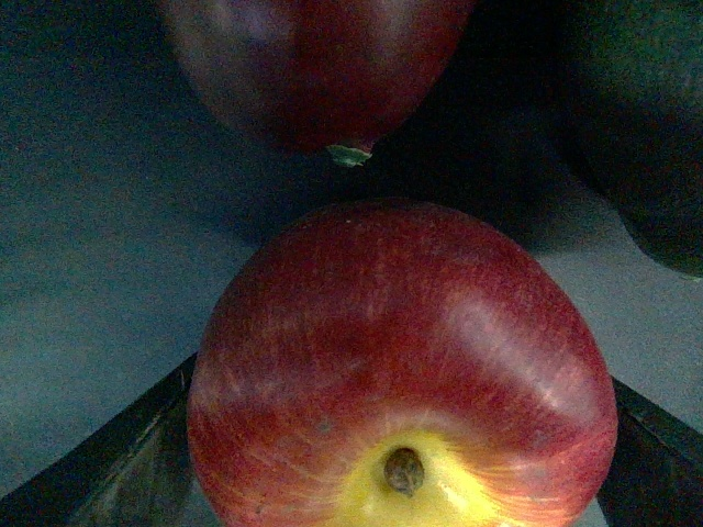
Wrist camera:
For the fingers to line up with the dark green fruit seen at 648,121, the hand should shift 43 millimeters right.
For the fingers to point right at the dark green fruit seen at 648,121, the wrist-cam view says move up.
From the viewpoint of this photo, the dark green fruit seen at 648,121 is 73 millimeters away.
